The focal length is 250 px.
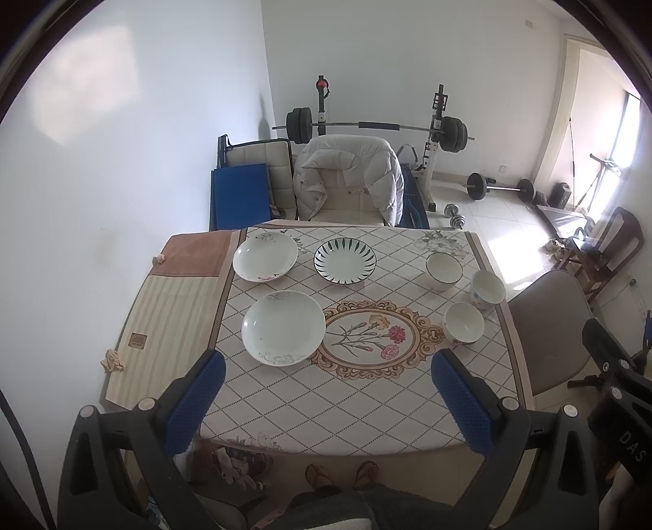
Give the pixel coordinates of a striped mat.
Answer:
(162,318)

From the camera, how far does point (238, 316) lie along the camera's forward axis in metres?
0.651

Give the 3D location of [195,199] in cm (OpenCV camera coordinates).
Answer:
(-64.1, -37.8, 104.9)

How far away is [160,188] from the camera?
30.61 inches

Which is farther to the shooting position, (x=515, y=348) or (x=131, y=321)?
(x=131, y=321)

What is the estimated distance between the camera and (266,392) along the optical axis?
522 mm

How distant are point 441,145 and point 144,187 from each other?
2.167 m

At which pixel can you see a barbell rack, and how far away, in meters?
(375, 126), 1.749 meters

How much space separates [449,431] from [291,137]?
2.073 meters

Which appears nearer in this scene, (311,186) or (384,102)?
(311,186)

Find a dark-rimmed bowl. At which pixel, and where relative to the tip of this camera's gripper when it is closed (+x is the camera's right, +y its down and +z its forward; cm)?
(443,270), offset (34.9, -5.8, 56.4)

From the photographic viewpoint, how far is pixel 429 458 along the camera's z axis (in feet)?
3.006

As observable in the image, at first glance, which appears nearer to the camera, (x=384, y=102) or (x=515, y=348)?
(x=515, y=348)

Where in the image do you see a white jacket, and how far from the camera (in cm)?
(346, 179), 125.6 cm

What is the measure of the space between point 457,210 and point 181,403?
2.290 metres

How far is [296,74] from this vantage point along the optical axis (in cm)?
169.3

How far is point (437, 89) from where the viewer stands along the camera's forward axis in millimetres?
1654

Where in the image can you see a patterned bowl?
(487,290)

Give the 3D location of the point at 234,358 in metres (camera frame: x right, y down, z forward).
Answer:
(-0.236, 0.203, 0.575)

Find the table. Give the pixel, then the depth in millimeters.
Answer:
(366, 415), 481 millimeters

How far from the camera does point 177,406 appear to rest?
3.03 inches

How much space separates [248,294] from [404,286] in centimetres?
44.8

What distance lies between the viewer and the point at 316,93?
72.45 inches
